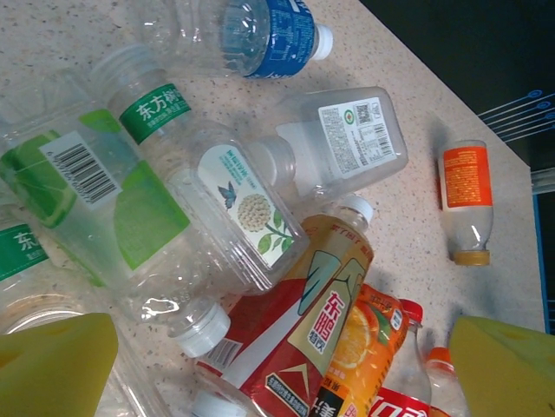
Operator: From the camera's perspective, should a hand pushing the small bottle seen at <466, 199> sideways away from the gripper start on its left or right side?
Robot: Left.
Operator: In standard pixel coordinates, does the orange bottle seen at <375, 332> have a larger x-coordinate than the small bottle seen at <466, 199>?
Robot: No.
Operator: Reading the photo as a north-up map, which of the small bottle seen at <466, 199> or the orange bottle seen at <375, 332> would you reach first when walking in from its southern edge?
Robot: The orange bottle.
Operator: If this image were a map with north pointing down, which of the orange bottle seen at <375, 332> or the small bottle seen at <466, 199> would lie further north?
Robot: The orange bottle.
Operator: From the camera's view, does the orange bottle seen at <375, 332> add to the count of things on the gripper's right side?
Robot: Yes.
